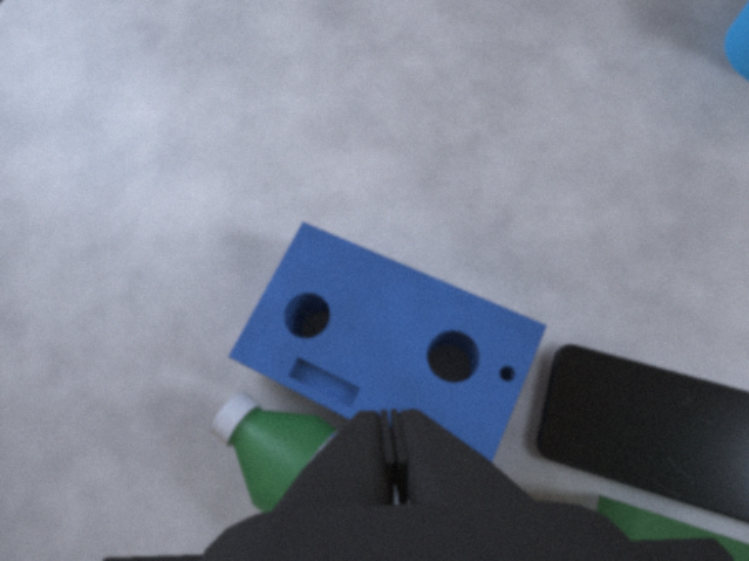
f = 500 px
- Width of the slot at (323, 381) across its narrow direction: 1.2 centimeters
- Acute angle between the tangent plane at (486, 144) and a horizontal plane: 0 degrees
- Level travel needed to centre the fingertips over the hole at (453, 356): 5.0 centimeters
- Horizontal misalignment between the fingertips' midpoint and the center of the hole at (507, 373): 6.6 centimeters
